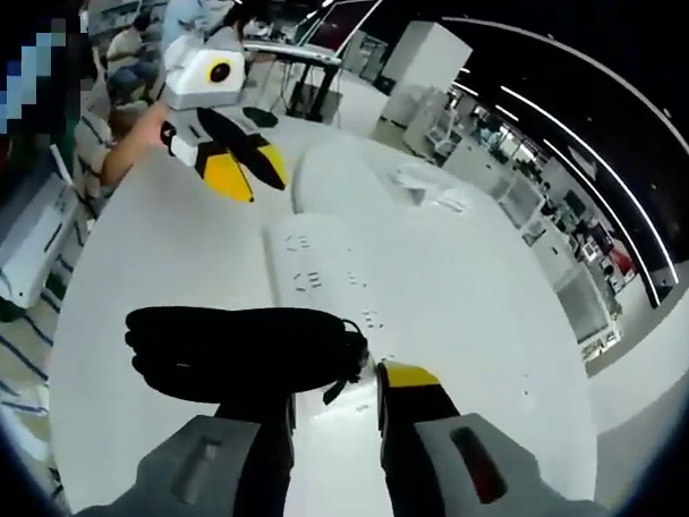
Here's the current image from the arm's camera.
Let me know the depth of the spot at (x=490, y=178). [metres] Return JSON.
=> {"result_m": 2.13}
What is the depth value of the spot at (x=418, y=93) in metres? Return JSON.
=> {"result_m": 3.51}
Would you say the spot at (x=192, y=297) or the spot at (x=511, y=191) is farther from the camera? Return JSON.
=> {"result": "spot at (x=511, y=191)"}
Compared to the spot at (x=423, y=169), how much farther from the lens is the spot at (x=413, y=126) in metres? Return JSON.
=> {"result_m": 2.78}
Looking at this photo, what's the depth of the spot at (x=391, y=196) in metres? Return JSON.
=> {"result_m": 0.45}
I need the actual distance from the spot at (x=413, y=126) to the spot at (x=418, y=93), not the on-screen one. [metres] Return JSON.
=> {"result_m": 1.02}
